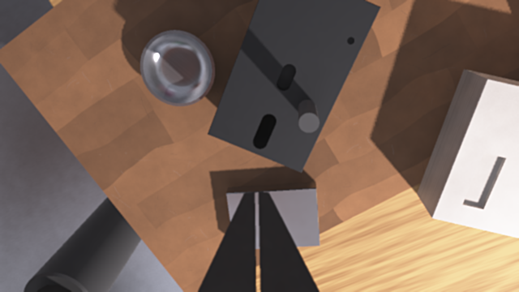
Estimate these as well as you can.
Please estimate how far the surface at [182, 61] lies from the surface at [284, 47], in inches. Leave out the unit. 5
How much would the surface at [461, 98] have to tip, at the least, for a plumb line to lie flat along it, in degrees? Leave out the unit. 0
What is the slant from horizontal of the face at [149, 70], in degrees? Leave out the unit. 51
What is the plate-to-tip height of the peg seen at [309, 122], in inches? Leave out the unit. 2
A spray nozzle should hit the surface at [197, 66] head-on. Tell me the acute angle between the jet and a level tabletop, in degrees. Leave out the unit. 88
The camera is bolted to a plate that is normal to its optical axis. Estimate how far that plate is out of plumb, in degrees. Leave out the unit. 71
